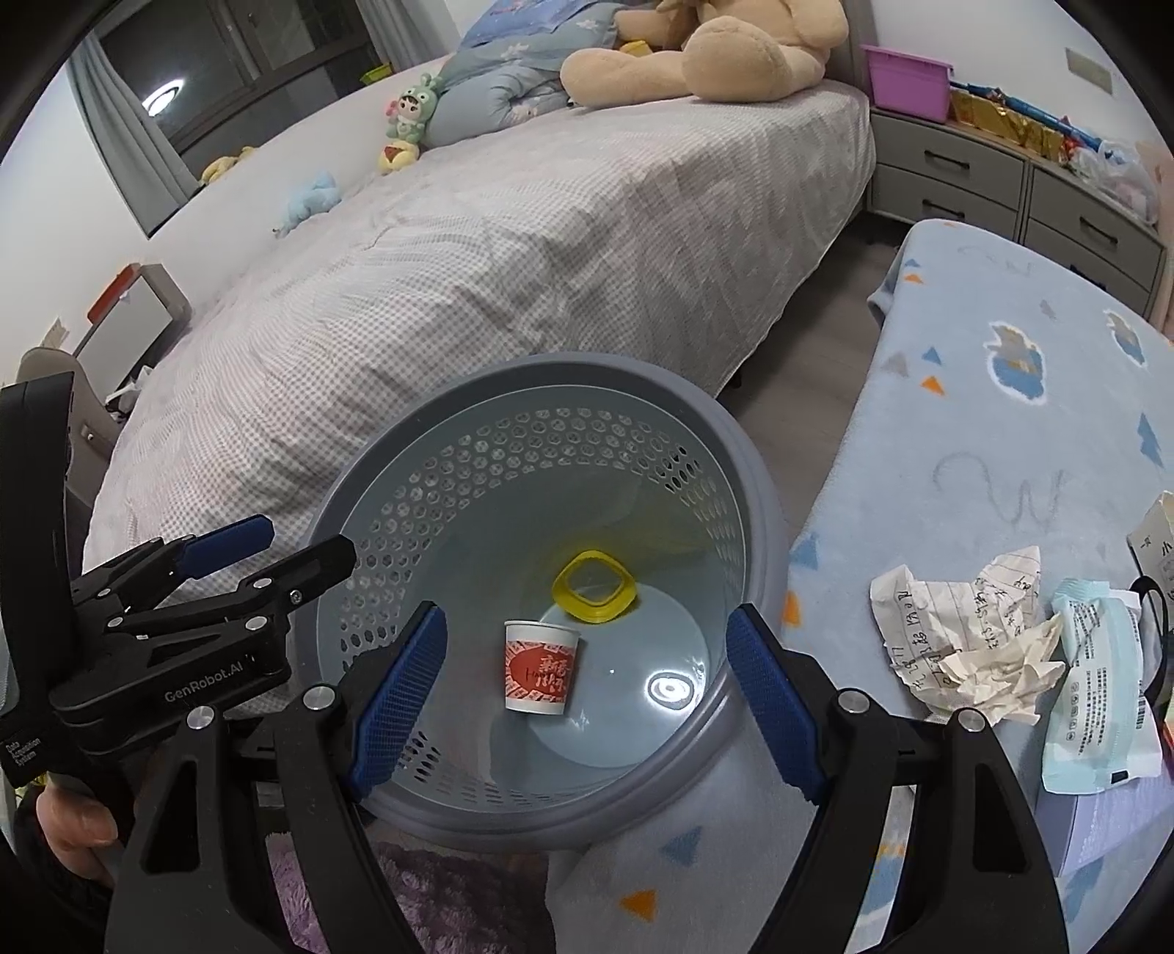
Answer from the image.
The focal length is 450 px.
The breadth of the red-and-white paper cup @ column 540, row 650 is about 6.1 cm.
